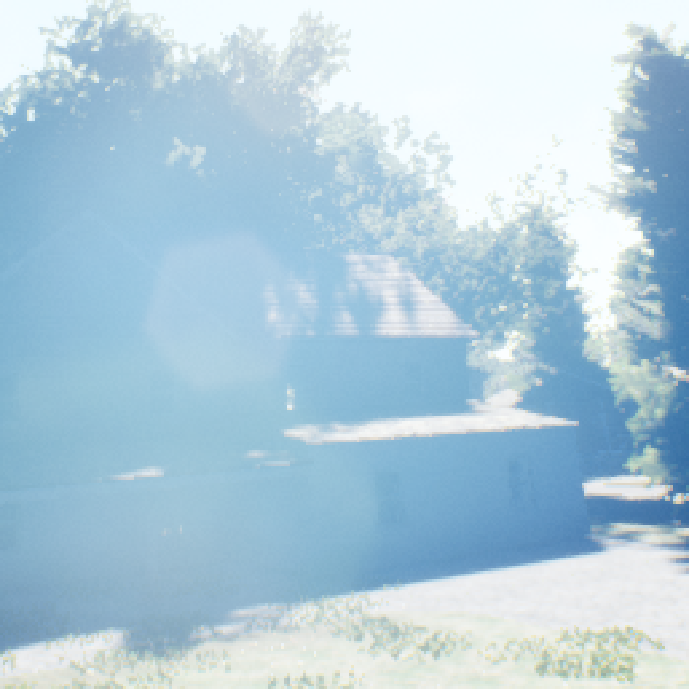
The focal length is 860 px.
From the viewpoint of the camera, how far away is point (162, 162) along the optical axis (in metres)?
37.3

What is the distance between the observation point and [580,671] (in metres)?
14.8

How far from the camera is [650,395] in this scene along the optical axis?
1148 inches

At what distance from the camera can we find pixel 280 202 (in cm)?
4477

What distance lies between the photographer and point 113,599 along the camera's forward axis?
904 inches

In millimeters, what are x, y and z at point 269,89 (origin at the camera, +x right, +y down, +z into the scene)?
(-4169, -13975, 44871)

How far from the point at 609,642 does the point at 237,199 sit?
2602 cm

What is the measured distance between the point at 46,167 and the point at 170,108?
25.3 ft

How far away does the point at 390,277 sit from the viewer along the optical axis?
3763 cm

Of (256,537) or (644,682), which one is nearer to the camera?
(644,682)

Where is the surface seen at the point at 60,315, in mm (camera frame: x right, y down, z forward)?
(-9064, -1031, 26691)

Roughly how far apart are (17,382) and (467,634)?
50.8 feet

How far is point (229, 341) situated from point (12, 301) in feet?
24.4

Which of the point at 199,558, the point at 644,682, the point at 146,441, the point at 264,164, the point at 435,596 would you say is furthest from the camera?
the point at 264,164

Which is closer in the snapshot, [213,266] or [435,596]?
[435,596]

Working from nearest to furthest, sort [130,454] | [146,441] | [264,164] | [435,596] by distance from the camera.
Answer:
[435,596], [130,454], [146,441], [264,164]

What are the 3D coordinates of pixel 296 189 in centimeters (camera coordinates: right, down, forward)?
(-268, -840, 4465)

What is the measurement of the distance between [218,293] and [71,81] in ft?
78.6

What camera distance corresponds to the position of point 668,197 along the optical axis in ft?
87.8

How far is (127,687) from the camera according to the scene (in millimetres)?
15007

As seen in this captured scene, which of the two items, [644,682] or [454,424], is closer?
[644,682]

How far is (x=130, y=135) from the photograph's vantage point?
4451cm

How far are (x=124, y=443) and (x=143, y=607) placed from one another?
18.9 feet
